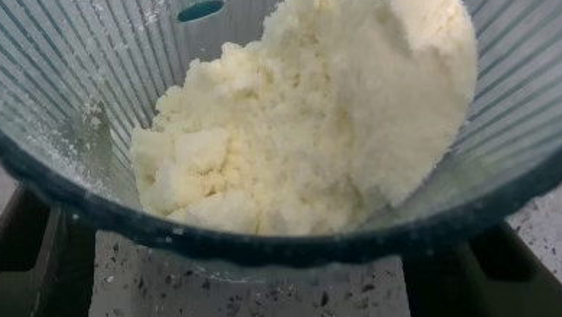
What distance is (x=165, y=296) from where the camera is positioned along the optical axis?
0.154 m

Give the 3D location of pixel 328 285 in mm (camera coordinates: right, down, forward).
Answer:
(15, 41, 156)

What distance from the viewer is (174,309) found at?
0.501 ft

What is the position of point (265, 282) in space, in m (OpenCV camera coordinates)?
(-0.006, 0.041, 0.155)

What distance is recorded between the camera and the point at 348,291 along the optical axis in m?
0.155

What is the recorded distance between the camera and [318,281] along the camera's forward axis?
156mm

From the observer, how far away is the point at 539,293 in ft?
0.277

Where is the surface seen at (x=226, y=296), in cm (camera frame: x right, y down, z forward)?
(-1.8, 4.5, 15.4)

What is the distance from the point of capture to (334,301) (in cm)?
15.4

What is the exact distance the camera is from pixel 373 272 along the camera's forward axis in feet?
0.514

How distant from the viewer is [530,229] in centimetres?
16.2

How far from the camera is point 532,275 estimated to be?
0.287 ft
